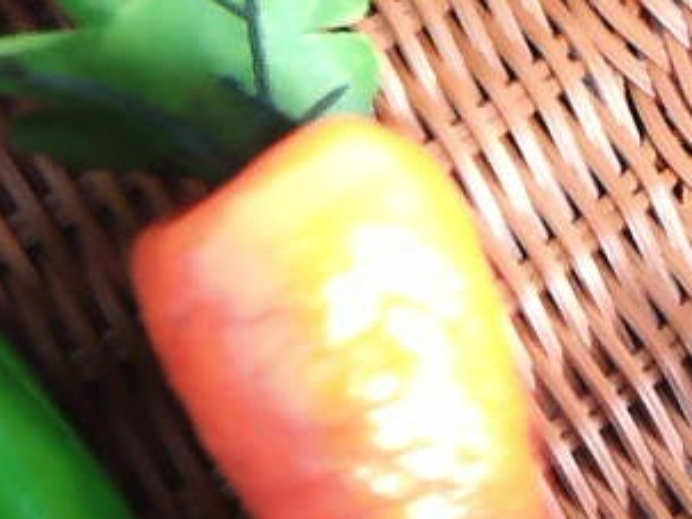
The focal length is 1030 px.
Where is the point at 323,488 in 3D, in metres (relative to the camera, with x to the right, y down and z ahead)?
(-0.003, 0.026, 0.117)

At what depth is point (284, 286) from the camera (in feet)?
0.382

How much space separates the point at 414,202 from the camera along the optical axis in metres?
0.121

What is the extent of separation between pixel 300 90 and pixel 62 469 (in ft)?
0.172

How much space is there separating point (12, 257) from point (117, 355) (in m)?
0.019

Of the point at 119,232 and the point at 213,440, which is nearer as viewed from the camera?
the point at 213,440

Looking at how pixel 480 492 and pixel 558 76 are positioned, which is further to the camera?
pixel 558 76

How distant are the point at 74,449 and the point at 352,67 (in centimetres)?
5.7

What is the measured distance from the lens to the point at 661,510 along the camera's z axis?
142mm

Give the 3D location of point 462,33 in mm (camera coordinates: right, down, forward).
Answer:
(17, -32, 151)

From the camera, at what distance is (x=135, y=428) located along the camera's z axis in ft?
0.477

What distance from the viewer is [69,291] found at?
0.488ft

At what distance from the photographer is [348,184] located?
11.9 cm

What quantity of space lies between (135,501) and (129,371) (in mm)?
18

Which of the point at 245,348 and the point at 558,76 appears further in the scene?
the point at 558,76

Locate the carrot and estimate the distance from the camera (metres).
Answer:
[398, 478], 0.117 metres

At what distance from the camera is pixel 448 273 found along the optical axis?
122mm

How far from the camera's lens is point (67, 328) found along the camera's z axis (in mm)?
148
